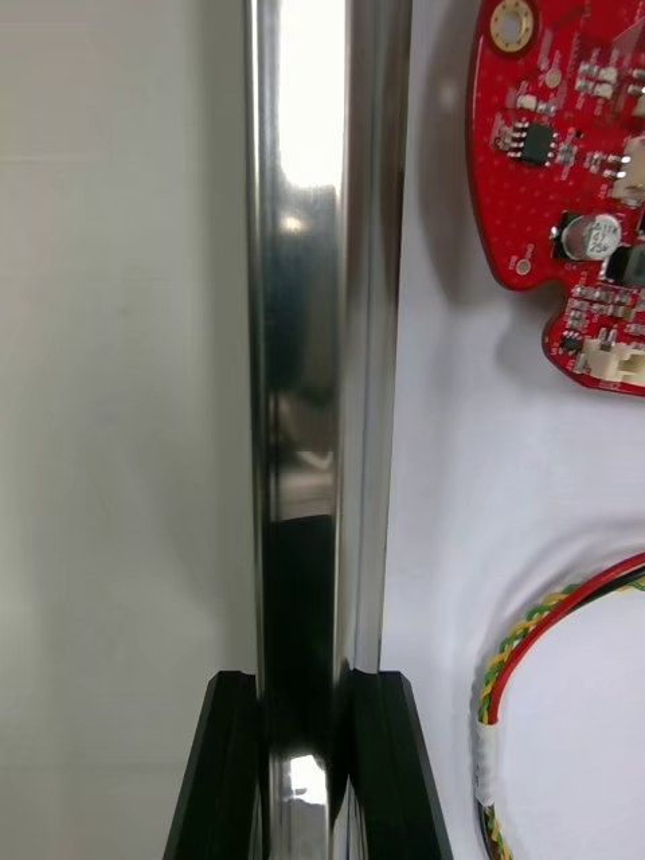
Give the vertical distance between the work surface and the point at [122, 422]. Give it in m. 0.000
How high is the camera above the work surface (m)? 0.101
